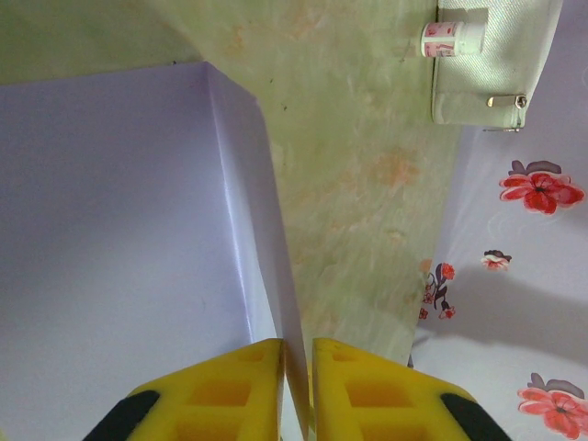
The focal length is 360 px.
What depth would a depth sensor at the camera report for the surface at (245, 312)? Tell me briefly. Estimated at 18.7 centimeters.
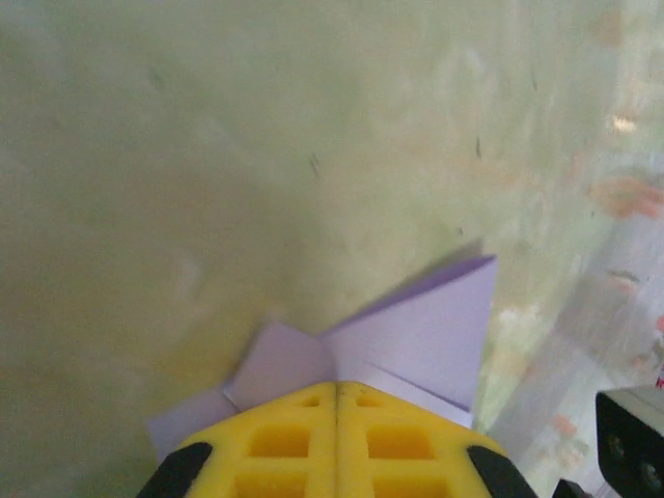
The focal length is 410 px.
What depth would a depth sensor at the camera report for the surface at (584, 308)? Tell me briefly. Estimated at 21.4 centimeters.
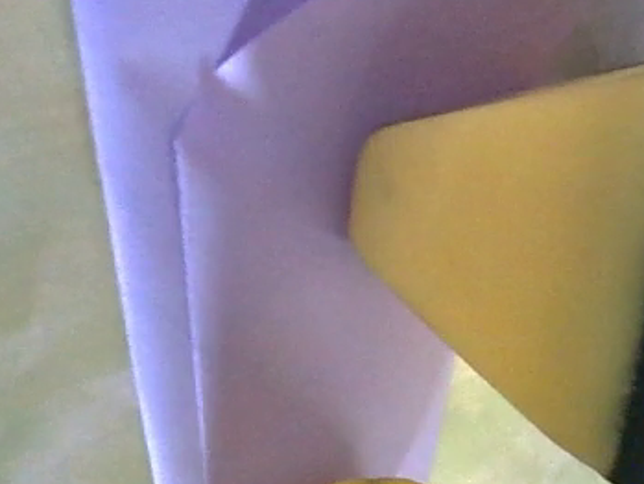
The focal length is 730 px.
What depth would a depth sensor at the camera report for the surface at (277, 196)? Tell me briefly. Estimated at 8.3 centimeters.
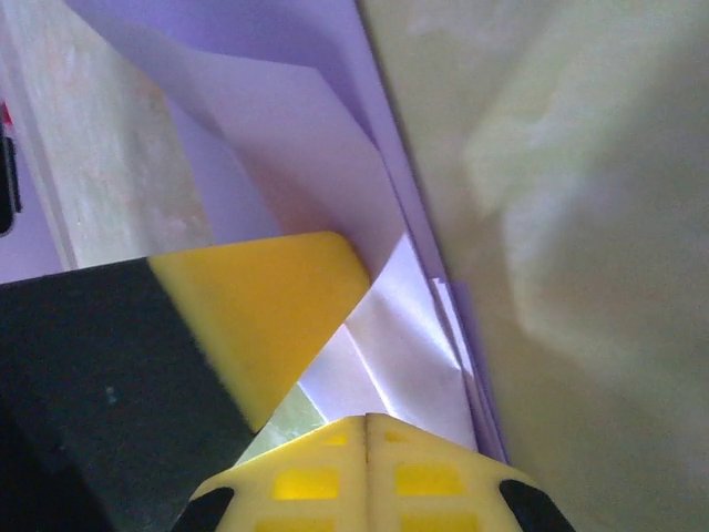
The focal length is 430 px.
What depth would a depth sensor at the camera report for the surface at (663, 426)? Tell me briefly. Estimated at 6.1 centimeters.
